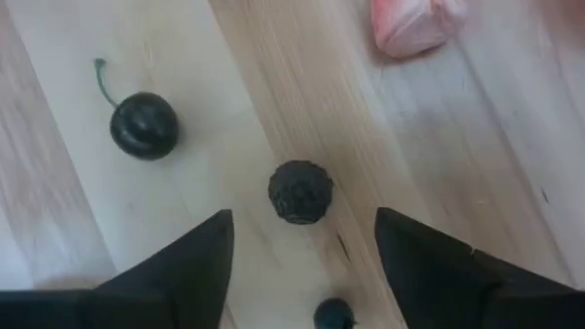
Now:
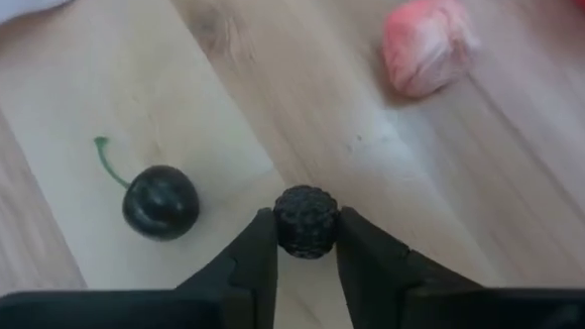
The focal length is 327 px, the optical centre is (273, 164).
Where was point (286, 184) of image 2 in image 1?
[262, 126]
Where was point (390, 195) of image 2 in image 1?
[355, 149]
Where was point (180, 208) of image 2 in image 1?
[160, 134]
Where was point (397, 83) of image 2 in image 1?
[378, 41]
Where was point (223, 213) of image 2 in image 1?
[202, 144]
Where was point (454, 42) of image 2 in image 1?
[435, 6]
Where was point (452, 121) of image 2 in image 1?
[429, 86]
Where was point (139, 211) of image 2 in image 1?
[124, 132]
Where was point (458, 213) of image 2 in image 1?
[415, 175]
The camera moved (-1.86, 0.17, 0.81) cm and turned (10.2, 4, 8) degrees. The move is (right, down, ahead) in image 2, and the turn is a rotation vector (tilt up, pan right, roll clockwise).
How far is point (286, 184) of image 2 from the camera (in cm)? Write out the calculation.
Same point in image 1: (262, 126)
Lens distortion: small
With the camera's turn undone = (262, 126) rotated by (-10.2, -4, -8) degrees = (238, 188)
Shift in x = 238 - 286 = -48 px
Pixels from centre = 238 - 273 = -35 px
Depth = (focal length * move right - pixels from centre * move ahead) / shift = (327 * (-1.86) - (-35) * 0.81) / (-48) = (-608.22 - (-28.35)) / (-48) = -579.87 / (-48) = 12.1 cm
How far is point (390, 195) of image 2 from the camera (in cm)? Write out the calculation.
Same point in image 1: (355, 149)
Lens distortion: small
With the camera's turn undone = (355, 149) rotated by (-10.2, -4, -8) degrees = (333, 197)
Shift in x = 333 - 390 = -57 px
Pixels from centre = 333 - 273 = 60 px
Depth = (focal length * move right - pixels from centre * move ahead) / shift = (327 * (-1.86) - 60 * 0.81) / (-57) = (-608.22 - 48.6) / (-57) = -656.82 / (-57) = 11.5 cm
